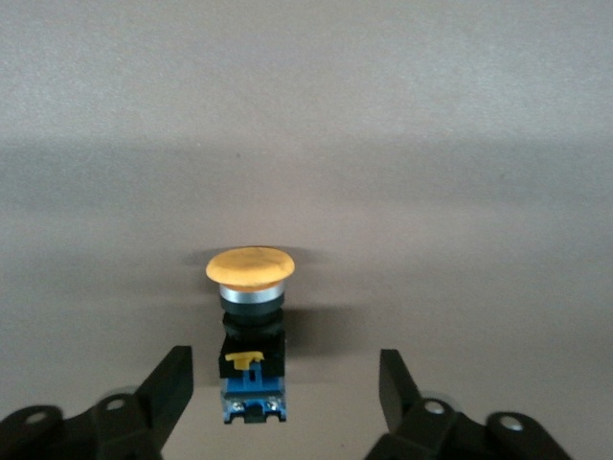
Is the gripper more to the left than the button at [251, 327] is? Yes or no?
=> no
